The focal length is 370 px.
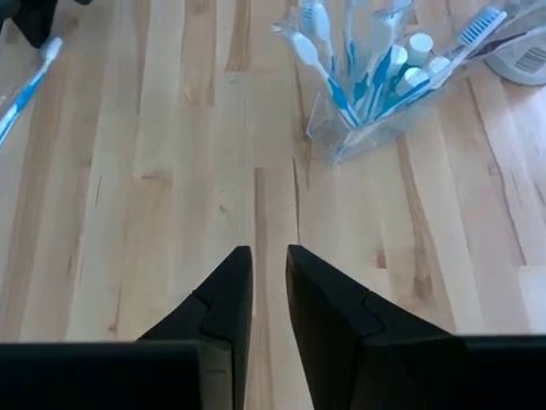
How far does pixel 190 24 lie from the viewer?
46.5 centimetres

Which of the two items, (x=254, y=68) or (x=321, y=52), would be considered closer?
(x=321, y=52)

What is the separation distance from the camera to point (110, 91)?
0.42 m

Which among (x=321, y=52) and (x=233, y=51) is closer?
(x=321, y=52)

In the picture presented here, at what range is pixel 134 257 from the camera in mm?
357

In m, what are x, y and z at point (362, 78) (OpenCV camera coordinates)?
(0.076, -0.109, 0.324)

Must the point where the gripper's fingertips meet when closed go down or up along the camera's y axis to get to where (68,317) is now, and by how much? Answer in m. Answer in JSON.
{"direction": "down", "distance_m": 0.088}

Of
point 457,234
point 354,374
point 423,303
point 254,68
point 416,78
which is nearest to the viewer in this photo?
point 354,374

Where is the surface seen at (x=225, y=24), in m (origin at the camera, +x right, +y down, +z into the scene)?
(-0.061, -0.232, 0.470)

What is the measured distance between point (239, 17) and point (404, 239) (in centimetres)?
34.1

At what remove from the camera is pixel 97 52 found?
1.429 ft

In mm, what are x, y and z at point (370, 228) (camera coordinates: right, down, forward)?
(100, 24, 394)

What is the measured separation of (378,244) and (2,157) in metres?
0.41

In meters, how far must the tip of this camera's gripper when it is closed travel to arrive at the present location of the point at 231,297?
0.04

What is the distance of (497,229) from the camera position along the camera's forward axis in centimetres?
40.8

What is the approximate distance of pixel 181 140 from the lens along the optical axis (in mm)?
407

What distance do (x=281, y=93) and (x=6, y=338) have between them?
0.38 m

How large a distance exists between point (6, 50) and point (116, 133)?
0.19 meters

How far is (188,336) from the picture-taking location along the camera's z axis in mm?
58

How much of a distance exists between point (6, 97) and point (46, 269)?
0.22 m

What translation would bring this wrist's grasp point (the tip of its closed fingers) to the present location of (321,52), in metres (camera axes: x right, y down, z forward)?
(0.036, -0.135, 0.178)

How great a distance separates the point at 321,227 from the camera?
38.9 cm

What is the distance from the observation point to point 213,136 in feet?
1.36

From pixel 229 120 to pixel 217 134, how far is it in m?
0.02

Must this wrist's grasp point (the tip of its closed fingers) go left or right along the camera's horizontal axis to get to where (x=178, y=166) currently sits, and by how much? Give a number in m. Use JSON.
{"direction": "left", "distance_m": 0.104}

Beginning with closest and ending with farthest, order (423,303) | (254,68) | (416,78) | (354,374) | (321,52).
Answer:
(354,374) → (321,52) → (416,78) → (423,303) → (254,68)
